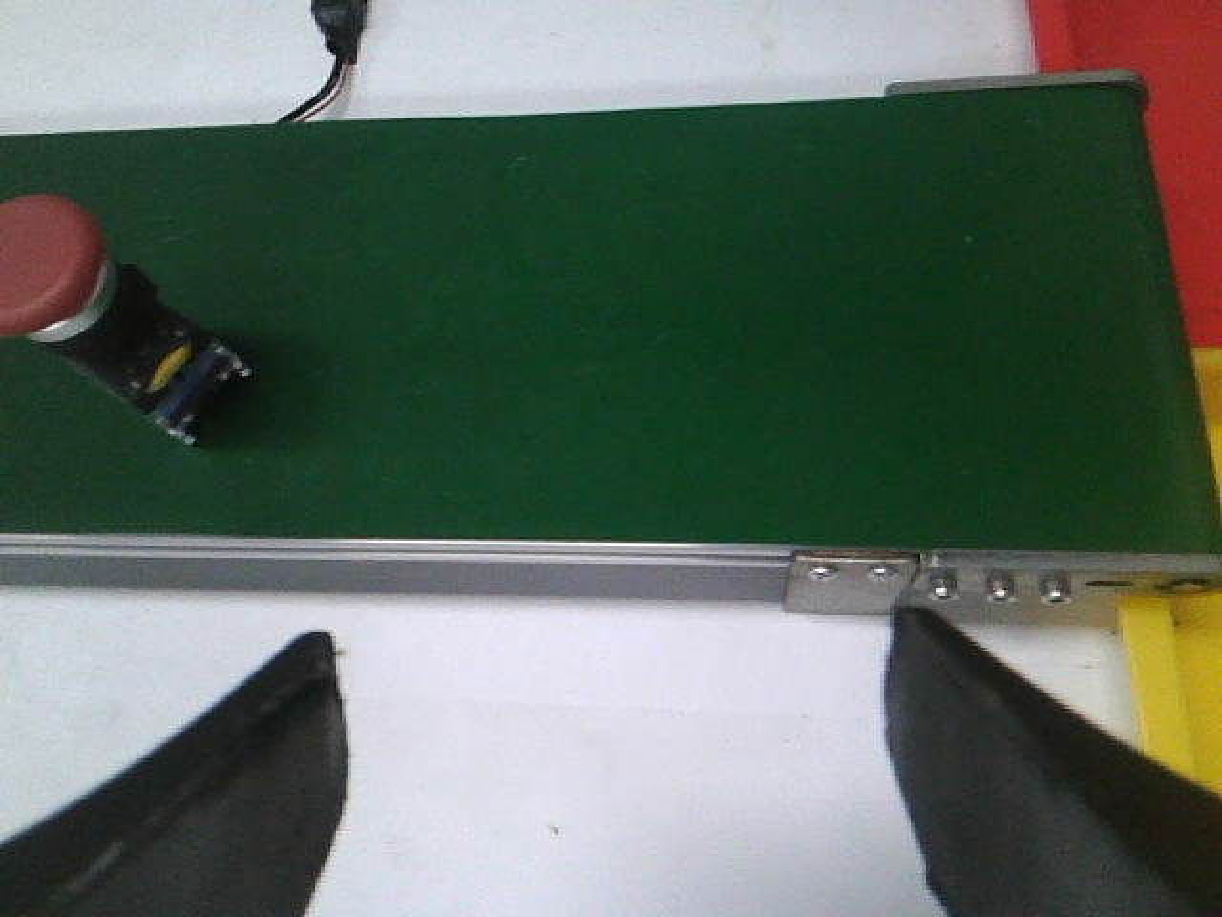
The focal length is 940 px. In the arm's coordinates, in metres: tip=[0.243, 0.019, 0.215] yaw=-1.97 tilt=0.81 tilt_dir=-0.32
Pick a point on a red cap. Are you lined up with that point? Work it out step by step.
Red cap: pixel (52, 247)
Going straight down, the gripper lands at: (688, 813)
Gap right in the picture ≈ -0.143 m
Gap up in the picture ≈ 0.123 m
Picture right, in the arm's axes = (cos(yaw), sin(yaw)) = (cos(-1.97), sin(-1.97)) = (-0.389, -0.921)
Picture up, in the arm's axes = (-sin(yaw), cos(yaw)) = (0.921, -0.389)
Move = gap right * picture right + gap up * picture up = -0.143 * (-0.389, -0.921) + 0.123 * (0.921, -0.389) = (0.169, 0.084) m
Target = tip + move = (0.243, 0.019) + (0.169, 0.084) = (0.412, 0.103) m
Length of the move = sqrt(0.169^2 + 0.084^2) = 0.189 m
Lined up (within 0.02 m)? 0.189 >= 0.02, so no
